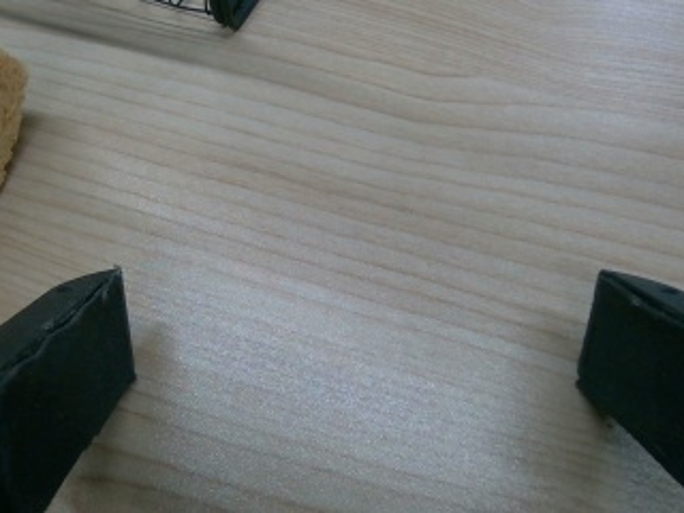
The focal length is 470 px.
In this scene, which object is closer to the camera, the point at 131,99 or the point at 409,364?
the point at 409,364

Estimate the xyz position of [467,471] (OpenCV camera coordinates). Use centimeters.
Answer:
(2.4, 4.1, 9.0)

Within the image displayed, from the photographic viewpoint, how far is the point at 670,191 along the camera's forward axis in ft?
0.40

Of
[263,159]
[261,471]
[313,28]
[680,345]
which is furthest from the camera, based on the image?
[313,28]

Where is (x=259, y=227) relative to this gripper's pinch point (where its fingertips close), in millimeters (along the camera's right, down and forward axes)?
(-22, -13, -1)

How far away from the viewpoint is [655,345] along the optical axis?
72 mm

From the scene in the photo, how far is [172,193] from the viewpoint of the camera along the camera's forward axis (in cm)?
11.5

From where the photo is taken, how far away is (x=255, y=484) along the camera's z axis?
8.7 cm

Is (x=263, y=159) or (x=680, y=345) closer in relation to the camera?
(x=680, y=345)

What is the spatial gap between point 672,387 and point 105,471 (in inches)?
3.83

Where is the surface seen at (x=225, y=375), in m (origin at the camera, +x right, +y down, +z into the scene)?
(-0.024, 0.025, 0.096)

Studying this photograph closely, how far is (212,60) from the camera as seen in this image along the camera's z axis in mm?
135

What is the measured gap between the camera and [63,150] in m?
0.12

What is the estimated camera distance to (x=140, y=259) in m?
0.11

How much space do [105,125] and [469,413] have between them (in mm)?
116

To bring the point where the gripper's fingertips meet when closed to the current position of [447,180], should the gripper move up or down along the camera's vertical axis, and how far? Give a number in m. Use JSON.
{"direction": "up", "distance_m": 0.026}

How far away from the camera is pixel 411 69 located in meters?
0.14

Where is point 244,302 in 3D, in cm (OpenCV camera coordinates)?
(-2.2, 1.0, 10.3)

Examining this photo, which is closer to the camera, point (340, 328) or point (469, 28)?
point (340, 328)

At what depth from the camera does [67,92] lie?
0.420 feet

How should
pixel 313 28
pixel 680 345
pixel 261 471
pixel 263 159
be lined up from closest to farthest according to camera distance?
pixel 680 345 < pixel 261 471 < pixel 263 159 < pixel 313 28

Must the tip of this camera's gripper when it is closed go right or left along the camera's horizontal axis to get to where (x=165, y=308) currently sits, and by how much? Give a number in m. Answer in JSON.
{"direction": "left", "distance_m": 0.041}

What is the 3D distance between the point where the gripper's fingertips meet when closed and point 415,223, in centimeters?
2.1

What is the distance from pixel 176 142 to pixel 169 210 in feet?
0.07

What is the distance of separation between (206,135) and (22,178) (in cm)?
4.8

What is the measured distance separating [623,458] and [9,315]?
0.430ft

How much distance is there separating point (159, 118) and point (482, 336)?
0.10m
